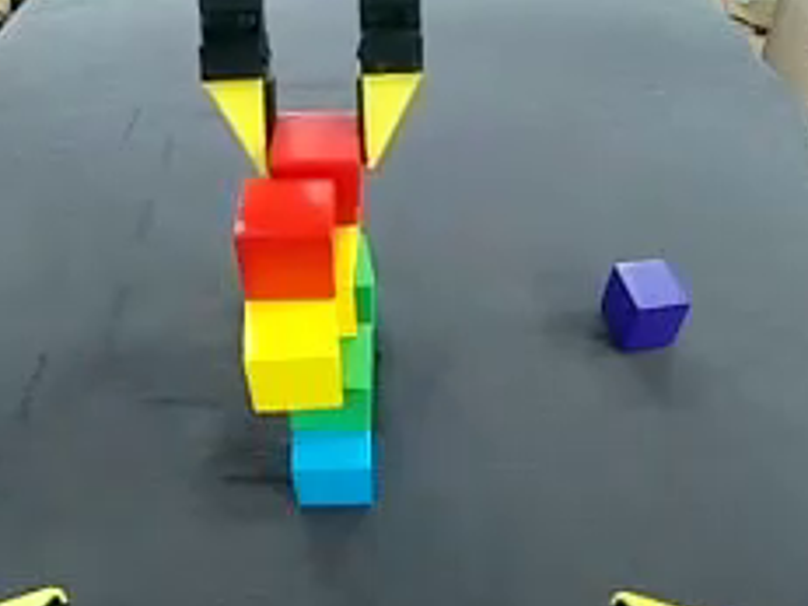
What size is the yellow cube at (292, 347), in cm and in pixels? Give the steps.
Actual size ≈ 3.6 cm
Opposite edges: (292, 303), (292, 411)
Apparent size = 411 - 303 = 108 px
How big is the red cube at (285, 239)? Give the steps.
Actual size ≈ 3.9 cm
Opposite edges: (285, 180), (285, 299)
Apparent size = 299 - 180 = 119 px
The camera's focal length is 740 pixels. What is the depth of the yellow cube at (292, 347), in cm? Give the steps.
Distance from the camera = focal length * actual size / apparent size = 740 * 3.6 / 108 = 24.7 cm
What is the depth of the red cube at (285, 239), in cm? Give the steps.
Distance from the camera = focal length * actual size / apparent size = 740 * 3.9 / 119 = 24.3 cm
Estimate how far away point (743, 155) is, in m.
0.442
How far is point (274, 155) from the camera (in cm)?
24.4
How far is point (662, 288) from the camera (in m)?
0.322
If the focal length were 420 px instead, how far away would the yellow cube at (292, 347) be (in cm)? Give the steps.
Distance from the camera = focal length * actual size / apparent size = 420 * 3.6 / 108 = 14.0 cm
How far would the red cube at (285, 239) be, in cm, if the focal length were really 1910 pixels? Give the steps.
Distance from the camera = focal length * actual size / apparent size = 1910 * 3.9 / 119 = 62.6 cm
